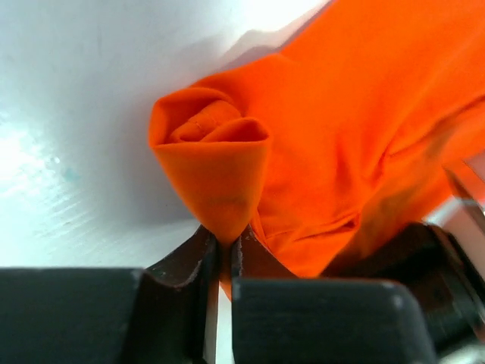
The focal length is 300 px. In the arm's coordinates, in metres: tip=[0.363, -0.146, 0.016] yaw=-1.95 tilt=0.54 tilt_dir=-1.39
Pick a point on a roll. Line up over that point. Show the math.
Roll: at (213, 148)
Going straight down, the gripper lands at: (229, 218)
Offset right in the image ≈ -0.011 m
Offset up in the image ≈ 0.048 m
Image right, in the arm's axes = (cos(yaw), sin(yaw)) = (cos(-1.95), sin(-1.95)) = (-0.370, -0.929)
Image up, in the arm's axes = (-sin(yaw), cos(yaw)) = (0.929, -0.370)
Move = offset right × image right + offset up × image up = -0.011 × (-0.370, -0.929) + 0.048 × (0.929, -0.370) = (0.049, -0.008) m
Goal = tip + move = (0.363, -0.146) + (0.049, -0.008) = (0.412, -0.154) m
Length of the move = √(0.049² + (-0.008)²) = 0.050 m
Already lined up (within 0.02 m)? 0.050 ≥ 0.02, so no
